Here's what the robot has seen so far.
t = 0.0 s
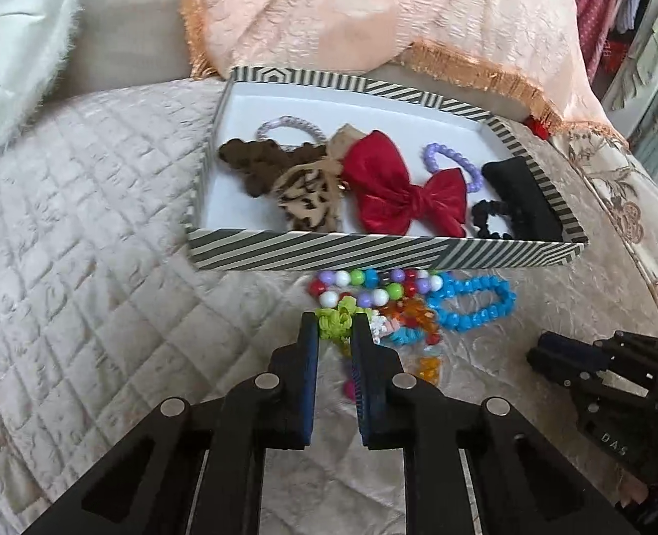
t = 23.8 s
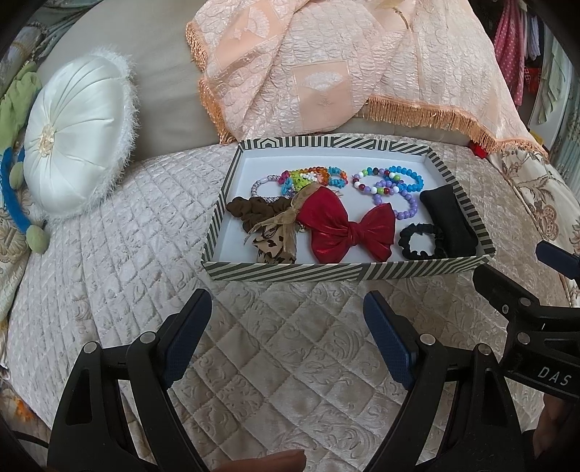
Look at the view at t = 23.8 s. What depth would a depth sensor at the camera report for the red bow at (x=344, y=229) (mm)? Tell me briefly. 227 millimeters.
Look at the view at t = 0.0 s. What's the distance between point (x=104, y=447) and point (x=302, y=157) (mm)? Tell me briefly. Somewhere around 216 millimeters.
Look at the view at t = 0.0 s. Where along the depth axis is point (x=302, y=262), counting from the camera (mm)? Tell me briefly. About 172 millimeters from the camera.
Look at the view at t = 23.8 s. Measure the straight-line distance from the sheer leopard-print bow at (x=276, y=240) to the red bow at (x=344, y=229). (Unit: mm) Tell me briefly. About 73 millimeters, straight-line.
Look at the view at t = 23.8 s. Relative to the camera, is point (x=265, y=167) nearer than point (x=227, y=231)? no
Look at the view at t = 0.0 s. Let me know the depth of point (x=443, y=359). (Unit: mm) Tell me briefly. Around 165 millimeters.
